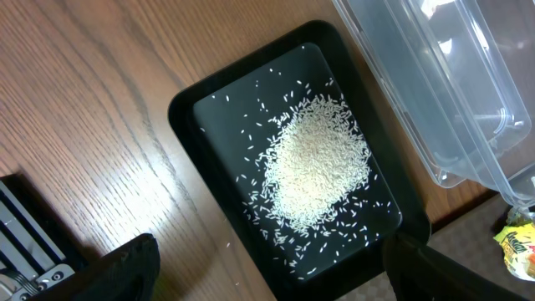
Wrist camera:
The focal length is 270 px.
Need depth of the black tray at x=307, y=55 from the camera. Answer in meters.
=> 0.300
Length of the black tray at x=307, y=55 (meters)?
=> 0.290
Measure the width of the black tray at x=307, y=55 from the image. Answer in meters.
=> 0.196
